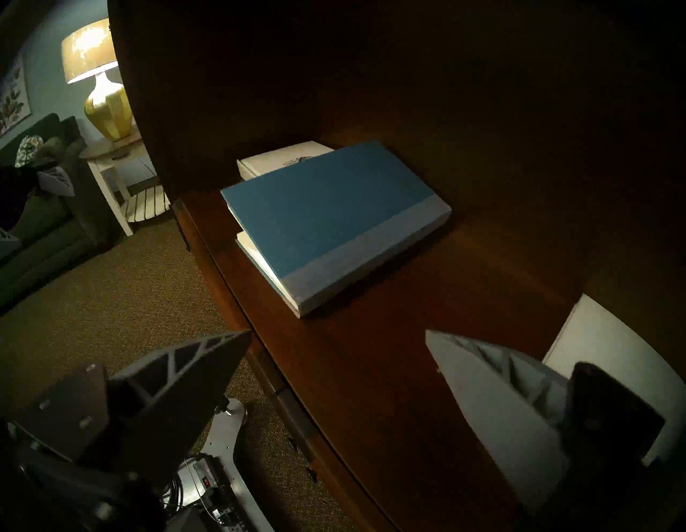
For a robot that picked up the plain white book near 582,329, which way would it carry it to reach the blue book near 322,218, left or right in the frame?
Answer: left
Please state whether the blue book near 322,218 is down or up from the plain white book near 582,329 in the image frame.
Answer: up
